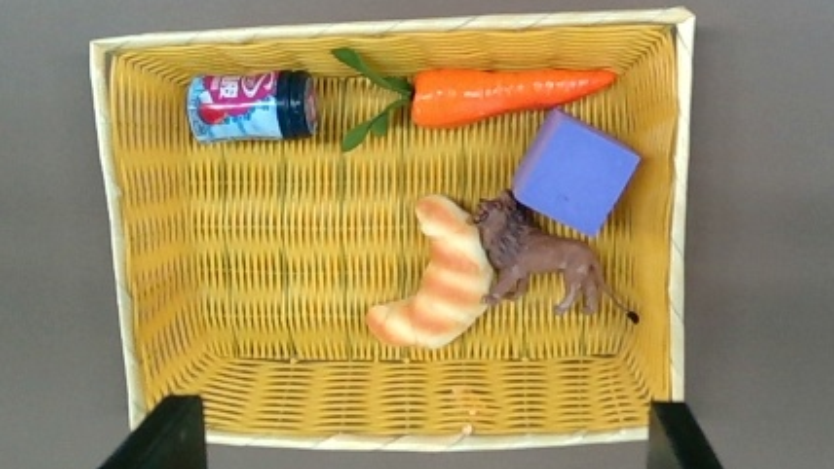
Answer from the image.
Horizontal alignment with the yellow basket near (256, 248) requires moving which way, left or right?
From what I can see, left.

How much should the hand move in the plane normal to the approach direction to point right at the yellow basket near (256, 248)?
You'd move 0.156 metres to the left and 0.065 metres down.

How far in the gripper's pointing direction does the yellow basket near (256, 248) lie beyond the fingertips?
The yellow basket near (256, 248): 0.398 metres.

